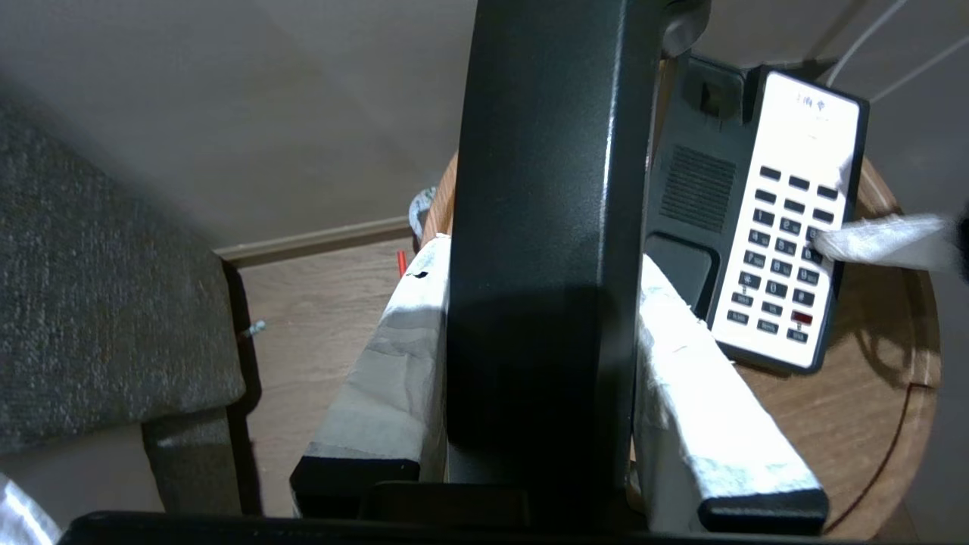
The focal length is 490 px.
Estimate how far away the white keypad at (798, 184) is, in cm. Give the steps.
Actual size ≈ 19.9 cm
Edge pixels: (761, 354), (820, 89)
Size in the image = sqrt((820 - 761)^2 + (354 - 89)^2) = 271 px
Distance = focal length * actual size / size in the image = 490 * 19.9 / 271 = 36.0 cm
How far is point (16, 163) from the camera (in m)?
0.369
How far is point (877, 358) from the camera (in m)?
0.375
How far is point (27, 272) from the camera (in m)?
0.352
